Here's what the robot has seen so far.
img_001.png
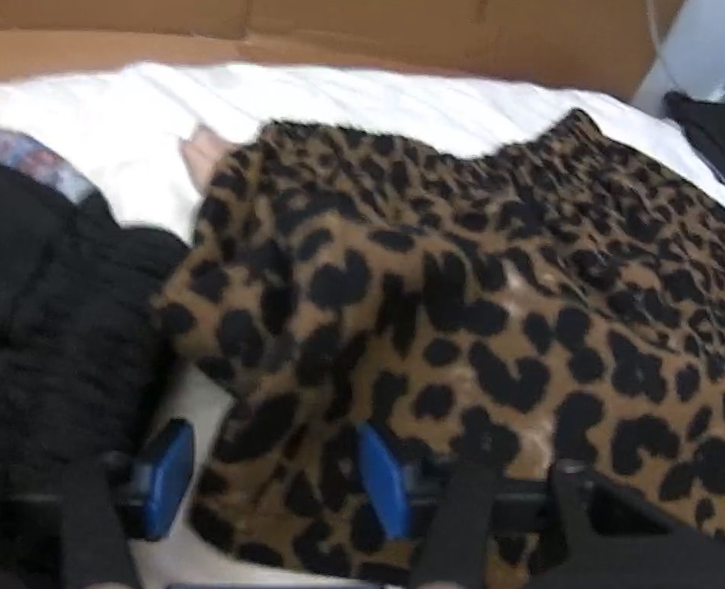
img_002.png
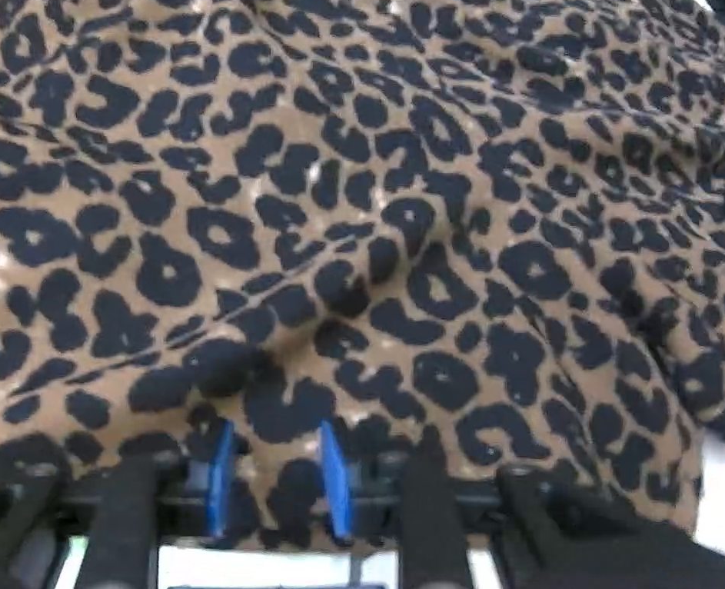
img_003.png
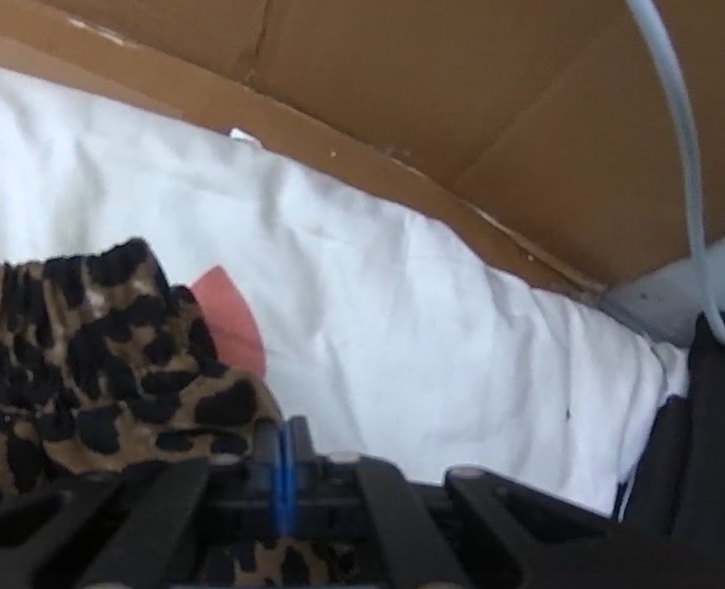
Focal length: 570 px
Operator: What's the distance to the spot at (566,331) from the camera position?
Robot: 10.5 inches
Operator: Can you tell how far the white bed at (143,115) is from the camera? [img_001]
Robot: 11.1 inches
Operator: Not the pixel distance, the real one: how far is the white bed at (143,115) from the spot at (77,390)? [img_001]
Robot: 7.9 inches
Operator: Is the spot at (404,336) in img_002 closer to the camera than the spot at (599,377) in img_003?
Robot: Yep
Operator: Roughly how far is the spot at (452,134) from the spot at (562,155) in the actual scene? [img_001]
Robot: 3.4 inches
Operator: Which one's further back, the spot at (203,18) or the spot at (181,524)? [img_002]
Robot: The spot at (203,18)
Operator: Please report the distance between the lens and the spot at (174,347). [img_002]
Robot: 6.1 inches
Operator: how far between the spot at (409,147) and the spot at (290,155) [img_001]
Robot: 2.6 inches
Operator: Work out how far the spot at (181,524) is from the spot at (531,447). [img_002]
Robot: 4.7 inches
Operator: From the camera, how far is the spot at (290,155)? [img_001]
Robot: 9.3 inches
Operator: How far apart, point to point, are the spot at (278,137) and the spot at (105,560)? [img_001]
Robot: 8.2 inches
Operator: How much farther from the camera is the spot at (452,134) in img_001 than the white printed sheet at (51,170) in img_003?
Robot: 7.1 inches
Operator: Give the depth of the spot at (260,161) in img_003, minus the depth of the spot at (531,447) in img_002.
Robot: 2.6 inches
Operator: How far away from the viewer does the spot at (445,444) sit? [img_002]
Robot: 6.6 inches
